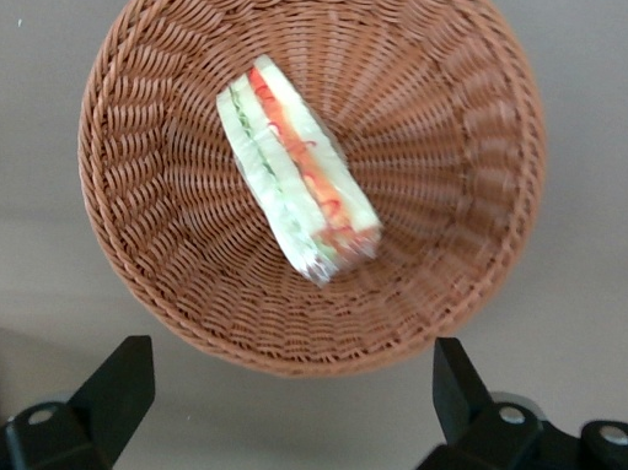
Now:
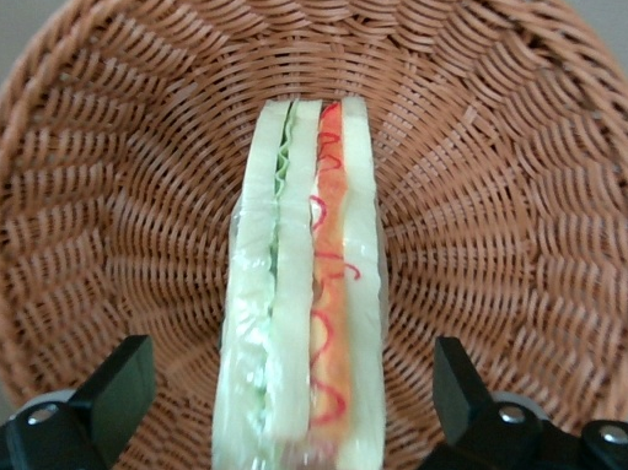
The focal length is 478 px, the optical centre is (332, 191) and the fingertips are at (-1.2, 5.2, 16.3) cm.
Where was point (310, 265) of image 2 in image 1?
[287, 156]
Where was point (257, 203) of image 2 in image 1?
[241, 148]
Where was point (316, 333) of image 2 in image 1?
[306, 181]
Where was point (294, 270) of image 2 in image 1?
[280, 162]
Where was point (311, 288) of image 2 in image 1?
[294, 166]
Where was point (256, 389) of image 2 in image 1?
[291, 222]
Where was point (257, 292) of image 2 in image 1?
[267, 185]
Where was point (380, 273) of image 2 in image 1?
[326, 135]
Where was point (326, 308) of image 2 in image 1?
[306, 169]
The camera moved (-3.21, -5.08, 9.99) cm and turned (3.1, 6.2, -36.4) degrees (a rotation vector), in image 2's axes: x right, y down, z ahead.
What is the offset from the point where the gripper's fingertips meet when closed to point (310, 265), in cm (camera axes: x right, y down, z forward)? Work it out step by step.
Match in image 1: (287, 156)
Lens distortion: small
Corrected for the turn = (287, 156) rotated by (-3.1, -6.2, 36.4) degrees = (260, 144)
Shift in y = 144 - 265 = -121 px
Pixels from centre = 144 - 191 = -47 px
Depth = (focal length * move down - pixels from centre * move ahead) / shift = (478 * (-5.08) - (-47) * 9.99) / (-121) = (-2428.24 - (-469.53)) / (-121) = -1958.71 / (-121) = 16.2 cm
Right of the camera = (x - centre x) * depth / focal length = (310 - 332) * 16.2 / 478 = -0.7 cm
Down from the camera = (y - centre y) * depth / focal length = (265 - 191) * 16.2 / 478 = 2.5 cm
Offset = (right, down, depth) - fingertips = (-0.7, 2.5, 16.2) - (-1.2, 5.2, 16.3) = (0.5, -2.7, -0.1) cm
Between the fingers? no
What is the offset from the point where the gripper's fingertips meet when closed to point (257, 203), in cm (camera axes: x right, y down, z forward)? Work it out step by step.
Match in image 1: (241, 148)
Lens distortion: small
Corrected for the turn = (241, 148) rotated by (-3.1, -6.2, 36.4) degrees = (227, 109)
Shift in y = 109 - 203 = -94 px
Pixels from centre = 109 - 191 = -82 px
Depth = (focal length * move down - pixels from centre * move ahead) / shift = (478 * (-5.08) - (-82) * 9.99) / (-94) = (-2428.24 - (-819.18)) / (-94) = -1609.06 / (-94) = 17.1 cm
Right of the camera = (x - centre x) * depth / focal length = (257 - 332) * 17.1 / 478 = -2.7 cm
Down from the camera = (y - centre y) * depth / focal length = (203 - 191) * 17.1 / 478 = 0.4 cm
Offset = (right, down, depth) - fingertips = (-2.7, 0.4, 17.1) - (-1.2, 5.2, 16.3) = (-1.5, -4.8, 0.8) cm
Between the fingers? no
